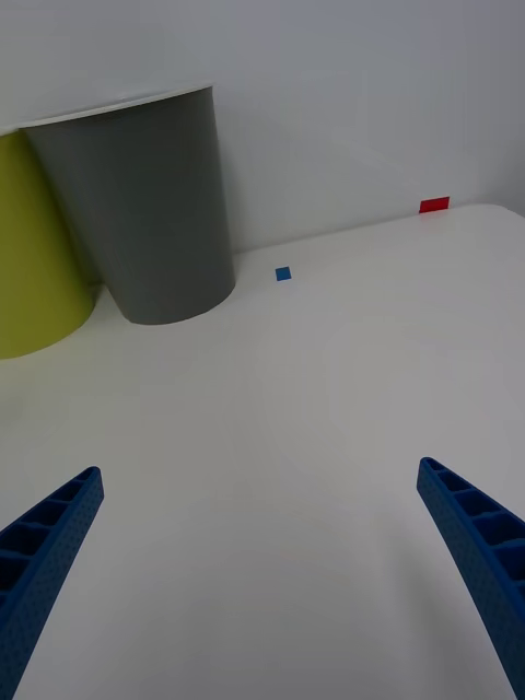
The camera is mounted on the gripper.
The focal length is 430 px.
> How far apart, point to point, are the spot at pixel 407,168 and the spot at pixel 89,407? [m]
0.511
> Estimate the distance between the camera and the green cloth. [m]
not in frame
> Where in the image do you see the light green bin, and how far from the camera (in m)?
33,264, 0.511 m
